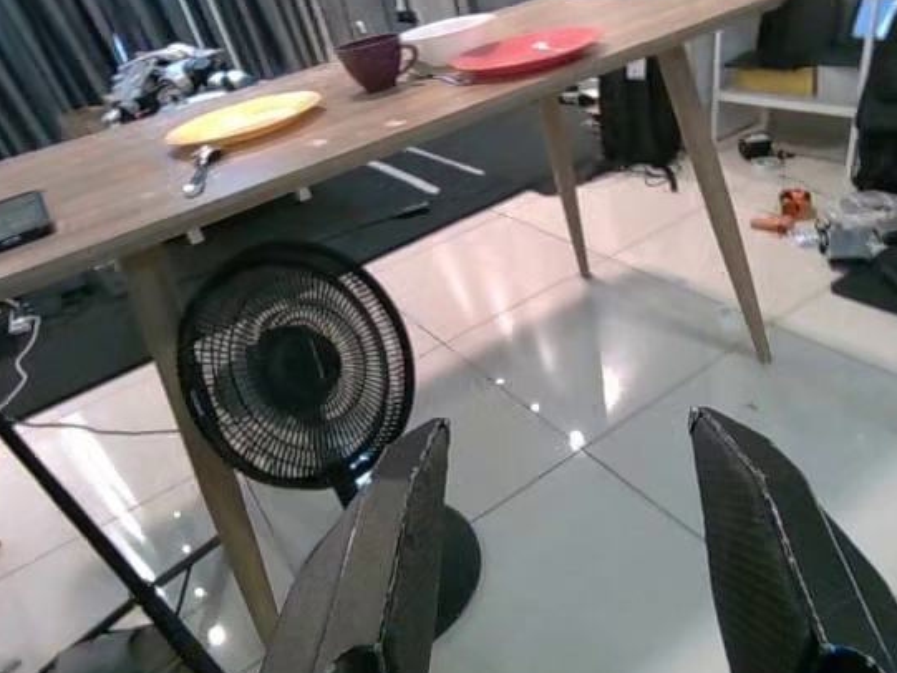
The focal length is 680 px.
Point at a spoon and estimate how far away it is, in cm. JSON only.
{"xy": [208, 153], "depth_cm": 79.0}
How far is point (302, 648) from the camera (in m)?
0.068
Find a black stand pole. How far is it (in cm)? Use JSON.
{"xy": [189, 650], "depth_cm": 96.4}
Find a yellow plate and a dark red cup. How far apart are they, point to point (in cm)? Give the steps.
Yellow plate: pixel (244, 120), depth ≈ 91.2 cm
Dark red cup: pixel (370, 60), depth ≈ 89.8 cm
Offset across the image ≈ 18.8 cm
Depth offset = 91.2 - 89.8 = 1.4 cm
Total distance = sqrt(offset across the image^2 + depth offset^2) = sqrt(18.8^2 + 1.4^2) = 18.9 cm
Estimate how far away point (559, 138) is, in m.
1.467
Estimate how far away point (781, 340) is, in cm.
140.3
